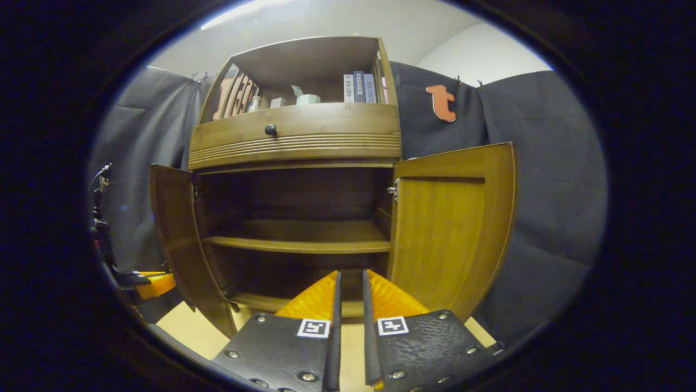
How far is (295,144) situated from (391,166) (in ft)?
0.628

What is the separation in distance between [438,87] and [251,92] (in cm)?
100.4

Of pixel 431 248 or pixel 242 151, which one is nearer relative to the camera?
pixel 431 248

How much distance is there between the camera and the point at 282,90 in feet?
2.099

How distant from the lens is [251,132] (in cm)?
29.5

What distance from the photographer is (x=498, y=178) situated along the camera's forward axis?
0.097m

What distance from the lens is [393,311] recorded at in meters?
0.079

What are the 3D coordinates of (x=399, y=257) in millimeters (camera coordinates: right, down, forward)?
(101, 131, 326)

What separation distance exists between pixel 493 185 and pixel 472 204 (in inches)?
1.33

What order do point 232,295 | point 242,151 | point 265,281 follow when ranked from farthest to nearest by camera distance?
point 265,281 > point 232,295 > point 242,151

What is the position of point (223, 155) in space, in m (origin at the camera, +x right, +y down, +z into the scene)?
(-0.267, -0.108, 0.295)

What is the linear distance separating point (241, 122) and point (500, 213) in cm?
44.4

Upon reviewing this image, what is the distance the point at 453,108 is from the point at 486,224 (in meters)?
0.971

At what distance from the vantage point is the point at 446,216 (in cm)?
17.8

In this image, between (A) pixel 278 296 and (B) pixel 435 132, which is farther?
(B) pixel 435 132

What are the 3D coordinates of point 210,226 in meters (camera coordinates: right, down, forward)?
(-0.386, 0.083, 0.375)

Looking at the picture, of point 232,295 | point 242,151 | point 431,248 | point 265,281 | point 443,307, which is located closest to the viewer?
point 443,307

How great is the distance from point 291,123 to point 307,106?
0.052 meters

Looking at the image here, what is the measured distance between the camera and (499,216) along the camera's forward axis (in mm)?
97

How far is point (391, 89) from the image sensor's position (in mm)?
334

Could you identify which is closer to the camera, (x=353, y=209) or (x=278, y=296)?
(x=278, y=296)

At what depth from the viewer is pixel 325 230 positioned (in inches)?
19.70

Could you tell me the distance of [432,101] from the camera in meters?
0.714
